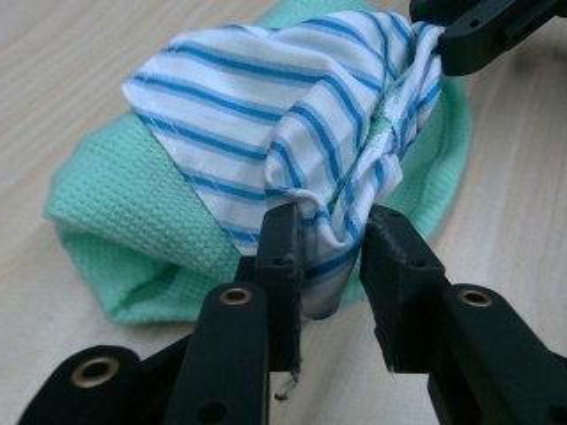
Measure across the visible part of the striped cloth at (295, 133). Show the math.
True size ≈ 7.5 cm
Opposite edges: (150, 60), (397, 184)
Apparent size = sqrt((397 - 150)^2 + (184 - 60)^2) = 276 px
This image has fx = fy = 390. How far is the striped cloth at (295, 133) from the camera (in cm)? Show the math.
Depth = focal length * true size / apparent size = 390 * 7.5 / 276 = 10.6 cm
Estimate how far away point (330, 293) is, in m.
0.096
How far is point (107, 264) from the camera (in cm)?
12.7
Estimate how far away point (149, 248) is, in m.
0.112
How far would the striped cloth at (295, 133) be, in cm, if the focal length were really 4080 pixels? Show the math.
Depth = focal length * true size / apparent size = 4080 * 7.5 / 276 = 110.9 cm
